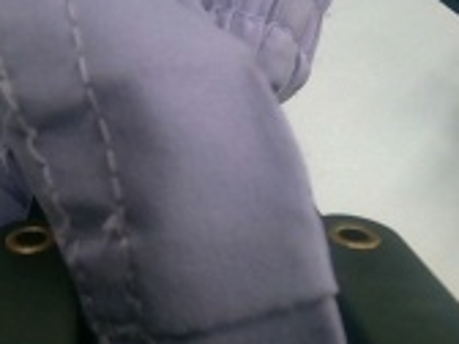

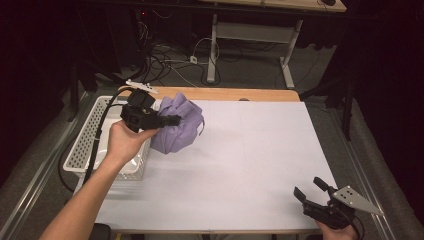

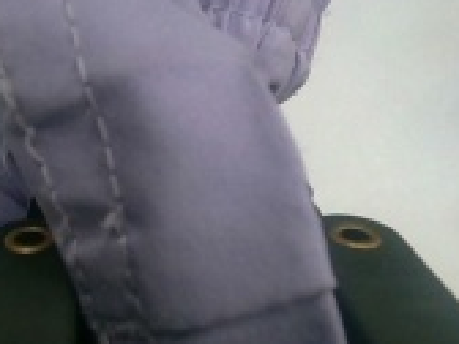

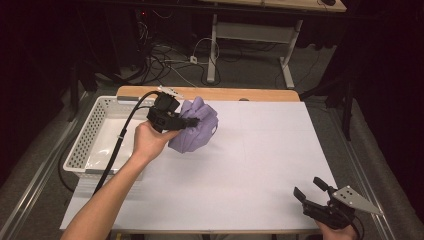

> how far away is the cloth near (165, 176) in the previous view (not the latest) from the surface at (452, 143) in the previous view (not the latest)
36.5 centimeters.
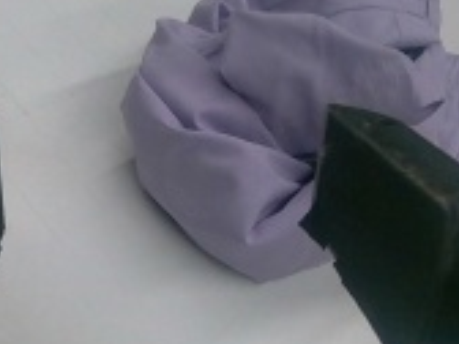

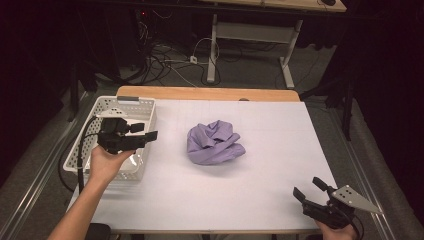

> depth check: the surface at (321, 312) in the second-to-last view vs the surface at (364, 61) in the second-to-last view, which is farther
The surface at (321, 312) in the second-to-last view.
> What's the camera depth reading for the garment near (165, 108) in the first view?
6.7 centimeters.
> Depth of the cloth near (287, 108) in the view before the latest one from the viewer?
25.4 centimeters.
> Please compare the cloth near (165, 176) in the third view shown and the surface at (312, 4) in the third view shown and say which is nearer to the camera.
The cloth near (165, 176) in the third view shown.
